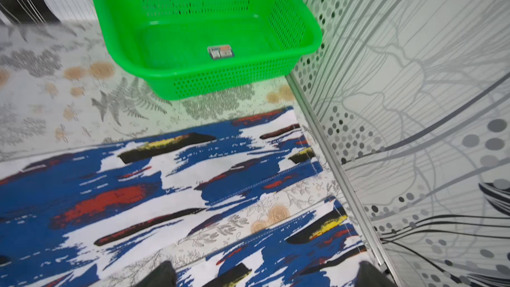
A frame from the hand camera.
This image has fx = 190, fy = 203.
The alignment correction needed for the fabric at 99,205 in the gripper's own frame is 24.3 centimetres left and 8.4 centimetres down.
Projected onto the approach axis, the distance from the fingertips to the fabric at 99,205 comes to 15.4 centimetres.
